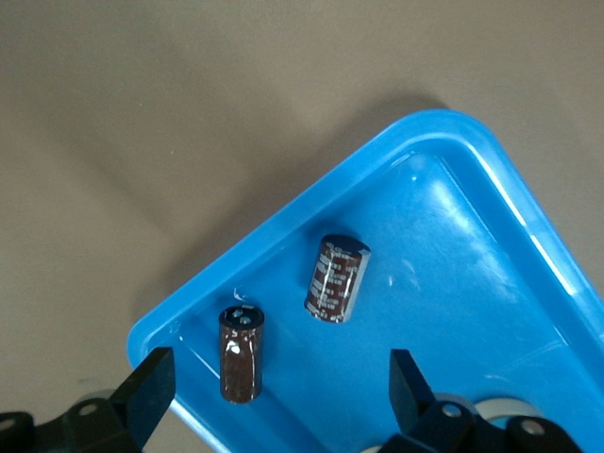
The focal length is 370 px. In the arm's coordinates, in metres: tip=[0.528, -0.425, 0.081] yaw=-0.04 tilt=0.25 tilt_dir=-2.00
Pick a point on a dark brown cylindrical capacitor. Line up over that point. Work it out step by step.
Dark brown cylindrical capacitor: pixel (242, 321)
Where the gripper would land: (300, 285)
Gap right in the picture ≈ -0.036 m
Gap up in the picture ≈ -0.016 m
Picture right, in the arm's axes = (cos(yaw), sin(yaw)) = (cos(-0.04), sin(-0.04)) = (0.999, -0.040)
Picture up, in the arm's axes = (-sin(yaw), cos(yaw)) = (0.040, 0.999)
Move = gap right × picture right + gap up × picture up = -0.036 × (0.999, -0.040) + (-0.016) × (0.040, 0.999) = (-0.037, -0.015) m
Target = tip + move = (0.528, -0.425) + (-0.037, -0.015) = (0.491, -0.440) m
Length of the move = √((-0.037)² + (-0.015)²) = 0.040 m
Lined up before the move (within 0.02 m)? 0.040 ≥ 0.02, so no
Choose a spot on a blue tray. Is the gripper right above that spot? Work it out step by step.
Blue tray: pixel (475, 287)
Where the gripper would land: (300, 285)
Gap right in the picture ≈ 0.111 m
Gap up in the picture ≈ 0.001 m
Picture right, in the arm's axes = (cos(yaw), sin(yaw)) = (cos(-0.04), sin(-0.04)) = (0.999, -0.040)
Picture up, in the arm's axes = (-sin(yaw), cos(yaw)) = (0.040, 0.999)
Move = gap right × picture right + gap up × picture up = 0.111 × (0.999, -0.040) + 0.001 × (0.040, 0.999) = (0.111, -0.003) m
Target = tip + move = (0.528, -0.425) + (0.111, -0.003) = (0.639, -0.428) m
Length of the move = √(0.111² + (-0.003)²) = 0.111 m
Lined up (within 0.02 m)? 0.111 ≥ 0.02, so no
